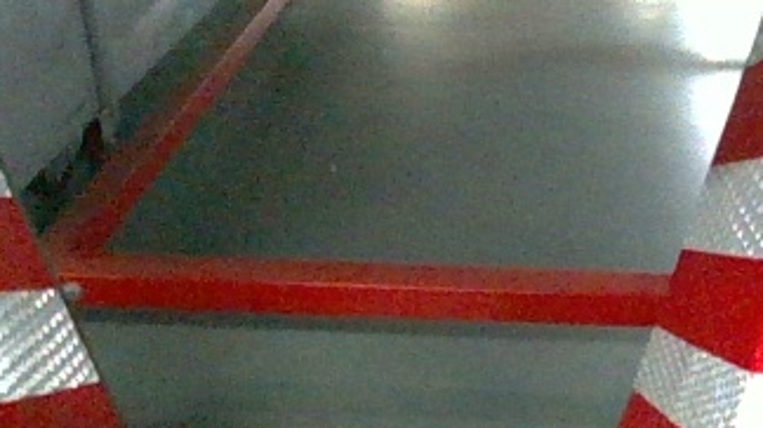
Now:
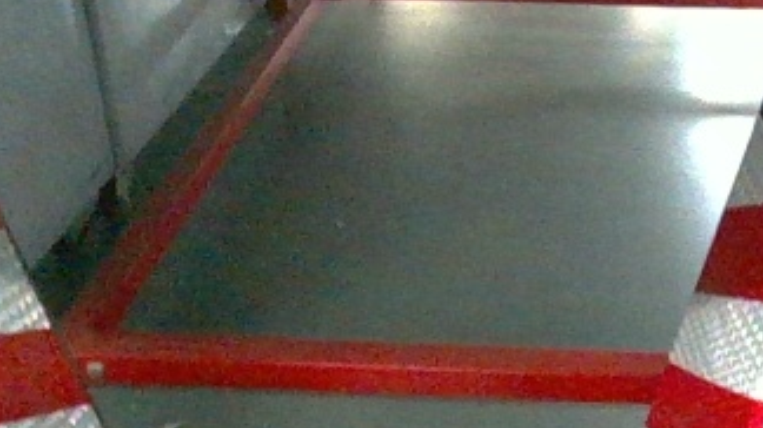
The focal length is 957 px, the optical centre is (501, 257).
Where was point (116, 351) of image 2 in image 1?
[98, 272]
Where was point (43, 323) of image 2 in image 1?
[4, 193]
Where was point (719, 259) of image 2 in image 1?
[739, 125]
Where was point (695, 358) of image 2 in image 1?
[712, 235]
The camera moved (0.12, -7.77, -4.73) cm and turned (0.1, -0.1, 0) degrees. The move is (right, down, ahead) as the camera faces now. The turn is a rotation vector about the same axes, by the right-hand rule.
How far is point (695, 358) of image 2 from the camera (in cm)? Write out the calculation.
Match in image 1: (712, 235)
Lens distortion: small
With the camera's turn undone = (712, 235) rotated by (-0.1, 0.1, 0) degrees = (714, 237)
Disparity in y = 237 − 358 = -121 px
Pixels from centre = 237 − 257 = -20 px
Depth = (focal length × move down − pixels from centre × move ahead) ÷ disparity = (957 × (-7.77) − (-20) × (-4.73)) ÷ (-121) = (-7435.89 − 94.6) ÷ (-121) = -7530.49 ÷ (-121) = 62.2 cm
